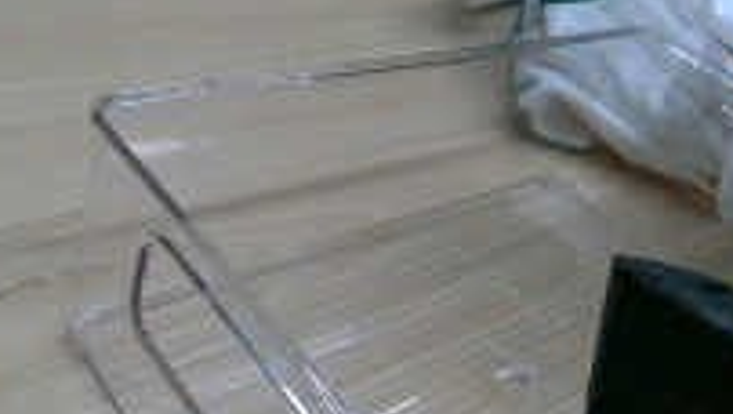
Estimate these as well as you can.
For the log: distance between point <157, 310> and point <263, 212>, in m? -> 0.071m
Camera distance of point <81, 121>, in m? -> 0.311m
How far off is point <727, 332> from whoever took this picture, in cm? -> 8.7cm
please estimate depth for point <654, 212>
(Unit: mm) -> 403mm
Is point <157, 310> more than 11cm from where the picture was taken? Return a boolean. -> true
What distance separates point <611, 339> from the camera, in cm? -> 10.2cm
